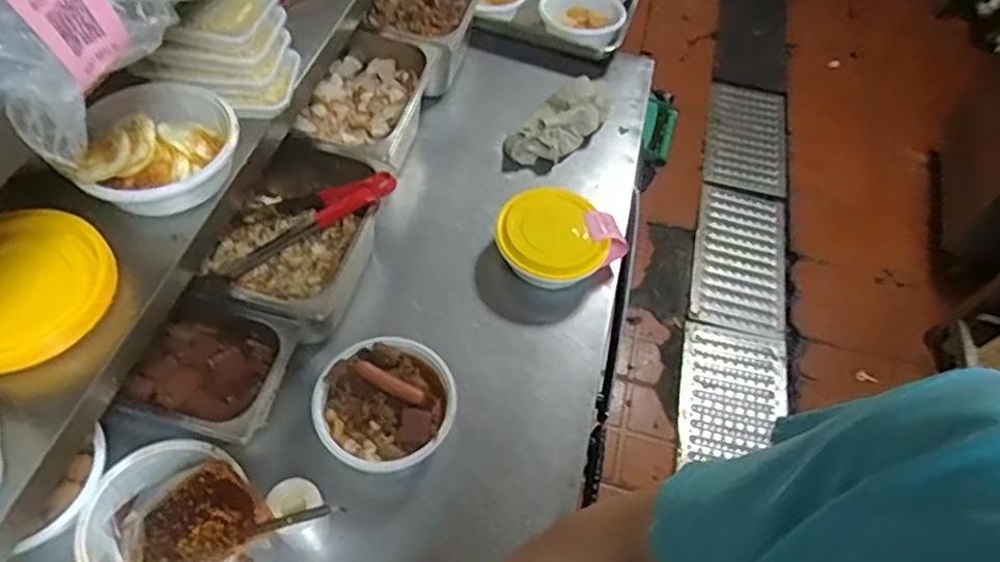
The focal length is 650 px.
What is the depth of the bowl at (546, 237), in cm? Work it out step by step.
Opposite edges: (495, 242), (610, 242)
Physical size ≈ 17.3 cm
Apparent size = 610 − 495 = 115 px
Depth = focal length × physical size / apparent size = 650 × 17.3 / 115 = 97.8 cm
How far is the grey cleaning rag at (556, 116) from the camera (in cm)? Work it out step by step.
Opposite edges: (516, 164), (603, 82)
Physical size ≈ 21.5 cm
Apparent size = √((603 − 516)² + (164 − 82)²) = 120 px
Depth = focal length × physical size / apparent size = 650 × 21.5 / 120 = 116.5 cm
